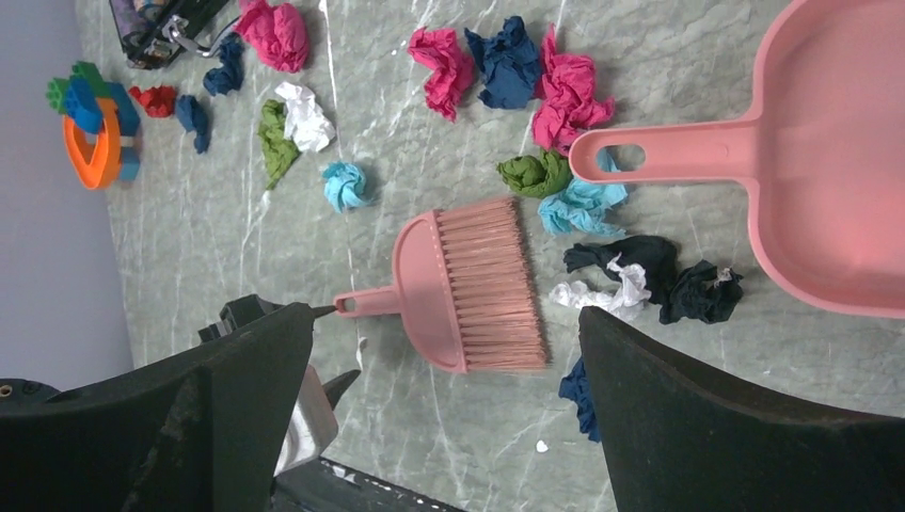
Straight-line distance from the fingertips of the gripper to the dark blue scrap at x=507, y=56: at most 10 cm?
no
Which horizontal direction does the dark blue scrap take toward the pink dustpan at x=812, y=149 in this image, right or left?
right
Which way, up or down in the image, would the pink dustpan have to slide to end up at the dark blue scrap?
up
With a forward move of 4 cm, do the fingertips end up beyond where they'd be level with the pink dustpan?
no
